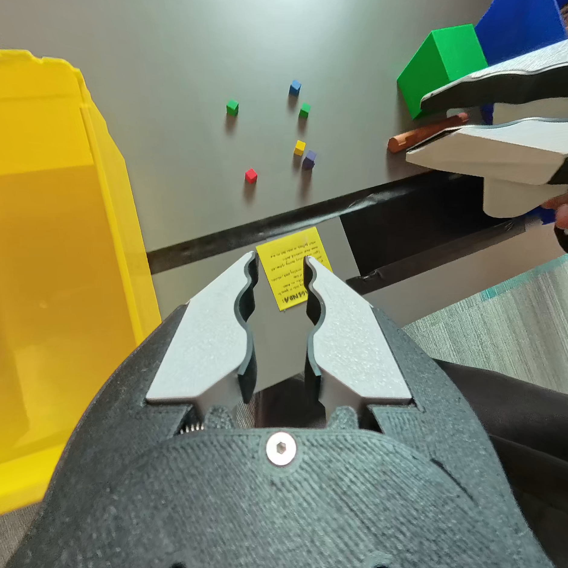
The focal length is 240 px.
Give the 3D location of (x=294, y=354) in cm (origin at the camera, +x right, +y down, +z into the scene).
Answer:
(1.2, 8.1, 27.8)

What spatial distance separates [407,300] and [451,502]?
0.297 meters

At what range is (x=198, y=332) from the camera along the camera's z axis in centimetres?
8.3

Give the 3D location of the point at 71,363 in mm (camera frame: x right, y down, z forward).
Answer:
(-202, 76, 233)

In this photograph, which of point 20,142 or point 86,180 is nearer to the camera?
point 20,142

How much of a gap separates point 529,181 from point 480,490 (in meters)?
0.135

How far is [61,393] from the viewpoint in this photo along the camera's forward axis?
0.230 meters

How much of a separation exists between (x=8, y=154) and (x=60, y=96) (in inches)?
3.55

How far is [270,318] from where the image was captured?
0.276 meters

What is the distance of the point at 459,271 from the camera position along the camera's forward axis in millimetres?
328

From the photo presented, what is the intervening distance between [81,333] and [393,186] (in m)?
0.391

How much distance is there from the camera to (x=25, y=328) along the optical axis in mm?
229

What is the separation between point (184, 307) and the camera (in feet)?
0.310

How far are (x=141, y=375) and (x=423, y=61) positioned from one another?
423 mm

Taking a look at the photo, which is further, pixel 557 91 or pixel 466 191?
pixel 466 191

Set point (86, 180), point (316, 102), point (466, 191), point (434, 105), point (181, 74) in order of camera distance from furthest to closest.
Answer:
point (466, 191)
point (316, 102)
point (181, 74)
point (86, 180)
point (434, 105)

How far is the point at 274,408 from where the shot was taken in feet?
0.931

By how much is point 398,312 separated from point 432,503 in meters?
0.289

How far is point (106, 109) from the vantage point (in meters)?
0.258

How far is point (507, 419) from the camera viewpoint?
227 millimetres

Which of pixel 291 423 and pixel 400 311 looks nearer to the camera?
pixel 291 423

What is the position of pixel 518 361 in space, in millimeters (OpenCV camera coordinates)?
(1196, 396, 1235)

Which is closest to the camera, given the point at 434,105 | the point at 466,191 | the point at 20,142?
the point at 434,105
